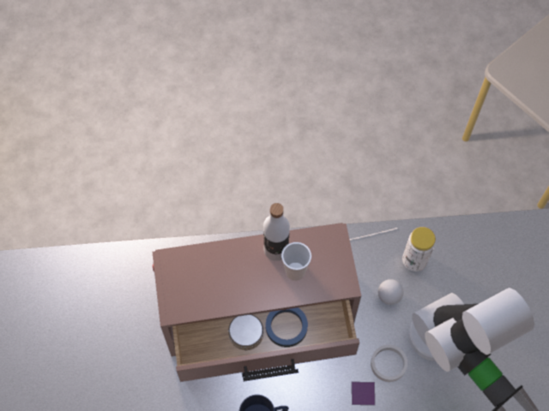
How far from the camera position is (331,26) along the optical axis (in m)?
3.743

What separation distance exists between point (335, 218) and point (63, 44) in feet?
4.342

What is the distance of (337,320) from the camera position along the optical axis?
7.431ft

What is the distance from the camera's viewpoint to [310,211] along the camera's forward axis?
11.118ft

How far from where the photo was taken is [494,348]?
6.233ft

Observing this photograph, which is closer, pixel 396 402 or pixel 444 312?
pixel 444 312

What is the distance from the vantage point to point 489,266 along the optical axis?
2475 mm

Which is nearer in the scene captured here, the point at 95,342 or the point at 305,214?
the point at 95,342

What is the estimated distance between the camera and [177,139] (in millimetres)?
3518

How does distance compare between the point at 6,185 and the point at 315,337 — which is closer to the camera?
the point at 315,337

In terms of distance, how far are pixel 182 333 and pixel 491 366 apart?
0.739 m

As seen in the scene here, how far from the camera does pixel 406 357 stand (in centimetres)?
234.3

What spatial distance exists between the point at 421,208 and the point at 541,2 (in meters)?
1.096

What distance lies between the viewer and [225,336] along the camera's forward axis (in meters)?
2.248

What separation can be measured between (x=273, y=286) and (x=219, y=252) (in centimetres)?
15.7

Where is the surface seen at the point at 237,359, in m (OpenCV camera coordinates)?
(-0.086, 0.355, 2.122)

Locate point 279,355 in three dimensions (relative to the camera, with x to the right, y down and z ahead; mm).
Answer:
(11, 348, 2129)
